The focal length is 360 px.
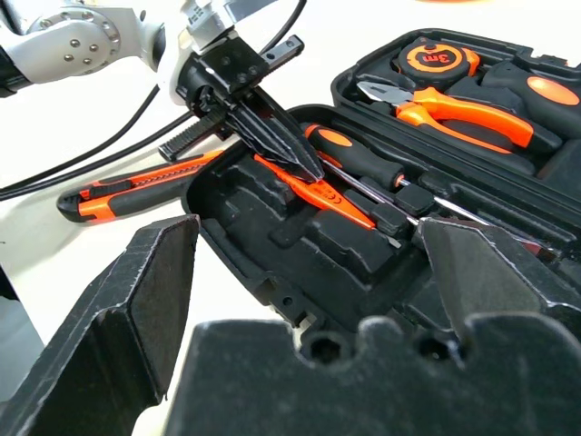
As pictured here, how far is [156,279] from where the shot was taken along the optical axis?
2.74 inches

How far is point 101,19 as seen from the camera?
22.2 centimetres

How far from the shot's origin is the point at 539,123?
0.236m

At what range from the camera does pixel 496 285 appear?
2.77 inches

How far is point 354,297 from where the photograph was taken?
190mm

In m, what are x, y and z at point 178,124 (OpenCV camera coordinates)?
(-0.096, -0.081, 0.330)

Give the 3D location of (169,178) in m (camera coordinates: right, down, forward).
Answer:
(-0.087, -0.027, 0.275)

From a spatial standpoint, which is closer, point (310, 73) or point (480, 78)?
point (480, 78)

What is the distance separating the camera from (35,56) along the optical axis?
0.217 metres

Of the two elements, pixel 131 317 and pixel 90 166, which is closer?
pixel 131 317

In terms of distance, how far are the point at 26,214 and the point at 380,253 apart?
28.1 cm

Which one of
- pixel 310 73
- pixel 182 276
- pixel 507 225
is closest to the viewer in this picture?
pixel 182 276

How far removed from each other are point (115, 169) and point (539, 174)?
313 mm

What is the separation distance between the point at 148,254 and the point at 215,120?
0.587ft

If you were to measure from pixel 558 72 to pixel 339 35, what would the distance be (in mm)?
219

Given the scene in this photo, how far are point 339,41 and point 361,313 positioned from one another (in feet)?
1.040

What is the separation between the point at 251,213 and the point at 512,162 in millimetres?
162

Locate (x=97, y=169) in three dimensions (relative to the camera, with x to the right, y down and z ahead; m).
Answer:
(-0.163, -0.039, 0.317)

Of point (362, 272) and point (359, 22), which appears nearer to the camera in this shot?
point (362, 272)

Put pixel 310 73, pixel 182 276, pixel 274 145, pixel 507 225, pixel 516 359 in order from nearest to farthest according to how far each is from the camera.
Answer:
pixel 516 359
pixel 182 276
pixel 507 225
pixel 274 145
pixel 310 73

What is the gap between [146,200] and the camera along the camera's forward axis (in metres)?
0.271

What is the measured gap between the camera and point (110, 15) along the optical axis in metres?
0.225

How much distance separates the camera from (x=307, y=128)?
26.9cm
